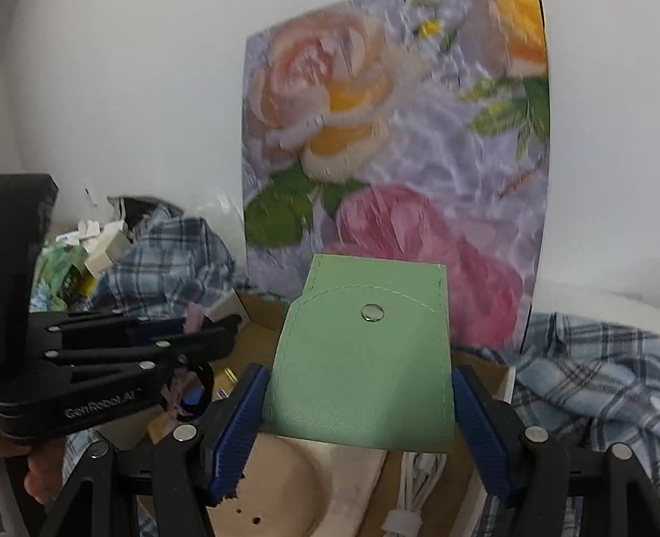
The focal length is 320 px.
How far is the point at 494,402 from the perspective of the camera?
84mm

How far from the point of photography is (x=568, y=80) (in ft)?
0.614

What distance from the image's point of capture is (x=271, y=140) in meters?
0.304

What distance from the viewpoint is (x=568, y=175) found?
23.0cm

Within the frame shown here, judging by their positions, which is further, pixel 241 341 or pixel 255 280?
pixel 255 280

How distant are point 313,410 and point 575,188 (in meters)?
0.295

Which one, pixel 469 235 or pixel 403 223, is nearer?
pixel 469 235

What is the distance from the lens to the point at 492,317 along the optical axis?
0.717 ft

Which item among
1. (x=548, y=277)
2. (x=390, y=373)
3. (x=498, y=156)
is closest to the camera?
(x=390, y=373)

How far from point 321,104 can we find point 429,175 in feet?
0.386

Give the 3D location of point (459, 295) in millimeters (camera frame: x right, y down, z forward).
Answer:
(98, 20, 232)

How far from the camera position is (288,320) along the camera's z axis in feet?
0.449

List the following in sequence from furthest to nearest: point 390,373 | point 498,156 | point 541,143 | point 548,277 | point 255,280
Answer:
point 255,280 → point 548,277 → point 498,156 → point 541,143 → point 390,373

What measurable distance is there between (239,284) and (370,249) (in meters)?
0.163

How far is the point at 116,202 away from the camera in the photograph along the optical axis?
1.807 ft

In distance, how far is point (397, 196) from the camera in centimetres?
24.2

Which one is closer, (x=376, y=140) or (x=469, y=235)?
(x=469, y=235)

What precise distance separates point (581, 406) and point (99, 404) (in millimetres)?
246

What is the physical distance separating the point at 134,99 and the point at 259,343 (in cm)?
54.2

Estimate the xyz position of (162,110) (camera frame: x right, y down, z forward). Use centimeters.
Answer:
(-29.1, -27.1, 45.2)

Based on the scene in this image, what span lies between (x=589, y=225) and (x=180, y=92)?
567 mm

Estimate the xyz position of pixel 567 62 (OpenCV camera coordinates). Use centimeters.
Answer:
(19.8, -18.4, 17.8)

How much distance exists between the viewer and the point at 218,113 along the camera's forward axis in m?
0.399
